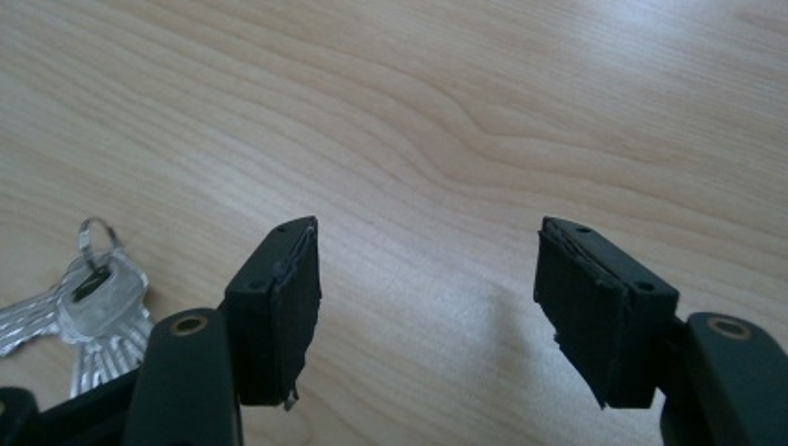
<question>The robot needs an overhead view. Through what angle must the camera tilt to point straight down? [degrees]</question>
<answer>about 25 degrees</answer>
